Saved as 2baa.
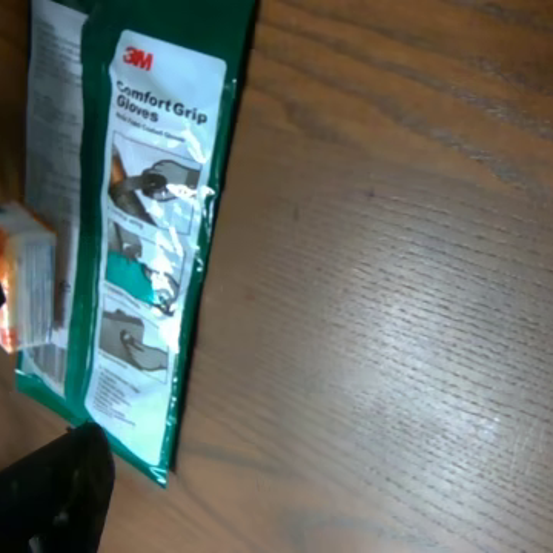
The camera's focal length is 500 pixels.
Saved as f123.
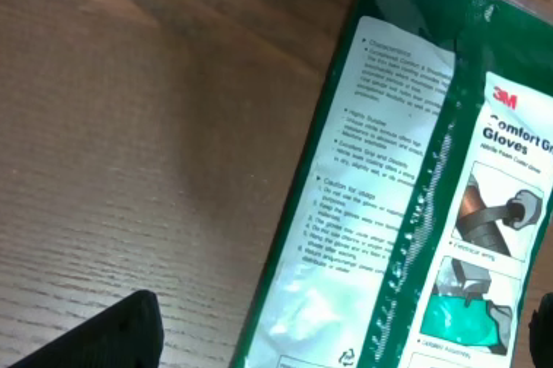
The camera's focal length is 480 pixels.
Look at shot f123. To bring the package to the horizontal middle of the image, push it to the left.
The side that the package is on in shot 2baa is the left.
